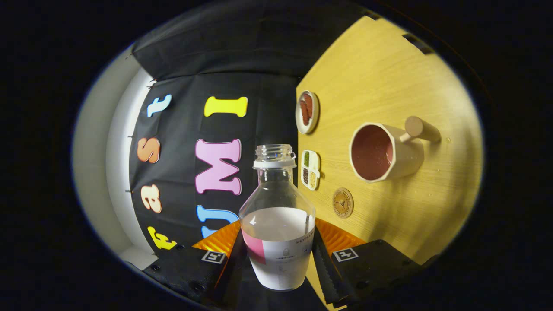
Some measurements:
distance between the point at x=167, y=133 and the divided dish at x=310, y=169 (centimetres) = 92.9
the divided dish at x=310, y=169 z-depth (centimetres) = 56.6
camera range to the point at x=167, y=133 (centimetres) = 70.8
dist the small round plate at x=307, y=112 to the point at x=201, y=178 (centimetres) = 70.3
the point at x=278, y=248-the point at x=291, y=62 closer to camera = point at x=278, y=248
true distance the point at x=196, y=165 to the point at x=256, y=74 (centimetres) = 83.3
